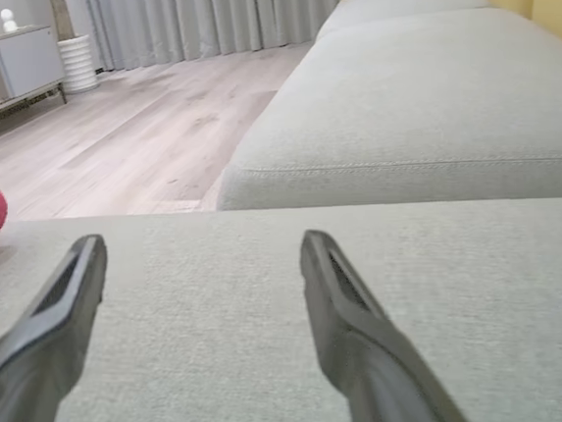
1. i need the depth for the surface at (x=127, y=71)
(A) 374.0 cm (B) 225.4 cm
(A) 374.0 cm
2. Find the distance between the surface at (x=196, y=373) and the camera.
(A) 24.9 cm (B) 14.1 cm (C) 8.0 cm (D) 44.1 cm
(A) 24.9 cm
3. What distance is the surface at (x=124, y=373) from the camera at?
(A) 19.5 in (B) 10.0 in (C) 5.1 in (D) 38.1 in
(B) 10.0 in
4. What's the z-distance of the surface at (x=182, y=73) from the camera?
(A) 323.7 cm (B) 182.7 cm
(A) 323.7 cm
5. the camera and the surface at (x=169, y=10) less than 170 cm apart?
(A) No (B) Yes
(A) No
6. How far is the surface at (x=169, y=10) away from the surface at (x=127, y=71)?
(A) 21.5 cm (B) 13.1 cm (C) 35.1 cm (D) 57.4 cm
(D) 57.4 cm
